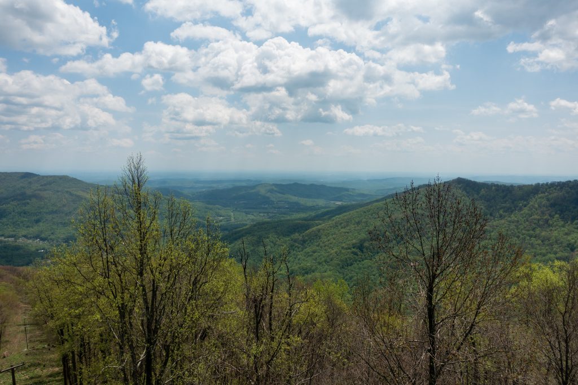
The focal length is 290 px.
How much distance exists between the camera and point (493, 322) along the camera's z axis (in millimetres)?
15836

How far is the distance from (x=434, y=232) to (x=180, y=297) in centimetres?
1448

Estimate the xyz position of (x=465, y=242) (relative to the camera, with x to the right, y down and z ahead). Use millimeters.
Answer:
(7120, 1998, 11672)

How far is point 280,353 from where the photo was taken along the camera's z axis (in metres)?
15.6

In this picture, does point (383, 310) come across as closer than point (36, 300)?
Yes

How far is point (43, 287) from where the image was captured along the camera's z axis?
28.0 meters

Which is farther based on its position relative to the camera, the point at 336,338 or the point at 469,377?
the point at 336,338

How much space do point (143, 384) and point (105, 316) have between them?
14.0 ft

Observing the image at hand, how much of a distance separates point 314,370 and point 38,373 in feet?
108

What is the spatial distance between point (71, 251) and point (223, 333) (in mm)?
14938

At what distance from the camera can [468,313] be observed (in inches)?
444

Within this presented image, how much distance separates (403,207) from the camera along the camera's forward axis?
1245 cm

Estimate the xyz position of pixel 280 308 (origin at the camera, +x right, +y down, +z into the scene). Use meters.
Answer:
(-0.66, 8.74, 21.91)

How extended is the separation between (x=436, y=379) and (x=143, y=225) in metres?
15.2

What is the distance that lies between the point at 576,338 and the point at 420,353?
984cm

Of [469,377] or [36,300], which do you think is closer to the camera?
[469,377]

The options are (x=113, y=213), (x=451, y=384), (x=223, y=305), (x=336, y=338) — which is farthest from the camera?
(x=336, y=338)

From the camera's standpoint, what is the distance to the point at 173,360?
17141mm

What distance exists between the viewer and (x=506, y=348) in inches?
486

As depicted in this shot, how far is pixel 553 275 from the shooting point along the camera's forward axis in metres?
37.1

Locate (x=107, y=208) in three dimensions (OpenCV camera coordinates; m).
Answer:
(-10.59, 0.95, 16.92)

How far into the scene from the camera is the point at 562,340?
14.8 metres

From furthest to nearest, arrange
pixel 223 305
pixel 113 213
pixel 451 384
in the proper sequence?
pixel 223 305 > pixel 113 213 > pixel 451 384
